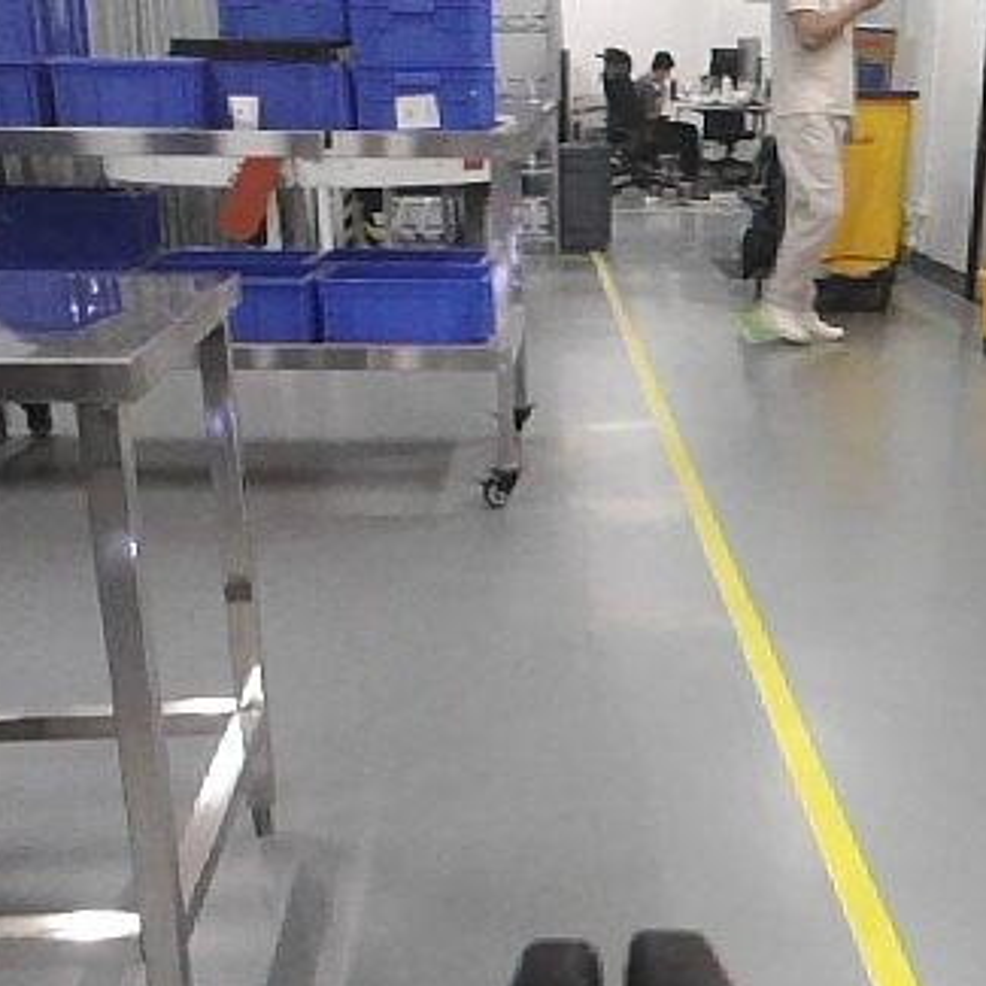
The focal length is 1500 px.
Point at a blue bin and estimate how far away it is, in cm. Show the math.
Pixel: (98, 92)
Opposite edges: (56, 92), (207, 92)
Size in the image = 207 - 56 = 151 px
Real size ~ 35.6 cm
Depth = focal length * real size / size in the image = 1500 * 35.6 / 151 = 353.6 cm
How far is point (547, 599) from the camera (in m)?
3.106
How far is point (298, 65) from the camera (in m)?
3.510
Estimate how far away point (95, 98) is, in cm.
352.7
